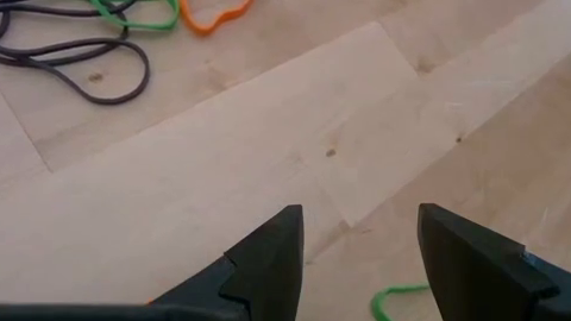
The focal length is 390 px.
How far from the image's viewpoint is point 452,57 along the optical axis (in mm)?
245

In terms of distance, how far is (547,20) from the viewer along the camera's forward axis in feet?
0.927

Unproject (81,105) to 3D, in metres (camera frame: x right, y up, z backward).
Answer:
(-0.091, 0.025, -0.182)

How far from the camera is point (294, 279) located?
9.4 cm

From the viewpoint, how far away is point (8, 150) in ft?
0.557

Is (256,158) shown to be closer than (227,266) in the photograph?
No

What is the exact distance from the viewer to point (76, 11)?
0.628 ft

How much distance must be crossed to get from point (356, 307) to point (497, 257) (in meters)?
0.123

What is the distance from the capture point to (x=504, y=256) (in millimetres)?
69

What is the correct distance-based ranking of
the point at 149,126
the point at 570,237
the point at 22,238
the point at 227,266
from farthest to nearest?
1. the point at 570,237
2. the point at 149,126
3. the point at 22,238
4. the point at 227,266

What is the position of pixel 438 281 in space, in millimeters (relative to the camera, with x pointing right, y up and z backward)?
(36, -29, -88)

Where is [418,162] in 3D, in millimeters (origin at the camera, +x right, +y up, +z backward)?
(76, -1, -214)

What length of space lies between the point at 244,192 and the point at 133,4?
11.2 centimetres

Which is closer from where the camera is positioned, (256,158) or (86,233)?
(86,233)

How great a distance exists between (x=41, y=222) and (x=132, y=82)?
72 mm

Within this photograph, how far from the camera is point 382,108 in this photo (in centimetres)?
21.9

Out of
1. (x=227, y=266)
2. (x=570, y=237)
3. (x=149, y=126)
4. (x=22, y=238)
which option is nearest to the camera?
(x=227, y=266)

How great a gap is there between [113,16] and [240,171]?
100 millimetres

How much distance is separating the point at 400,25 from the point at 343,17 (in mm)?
40

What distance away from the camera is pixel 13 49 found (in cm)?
18.3

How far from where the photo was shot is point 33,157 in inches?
6.72

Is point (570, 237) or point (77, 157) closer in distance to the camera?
point (77, 157)
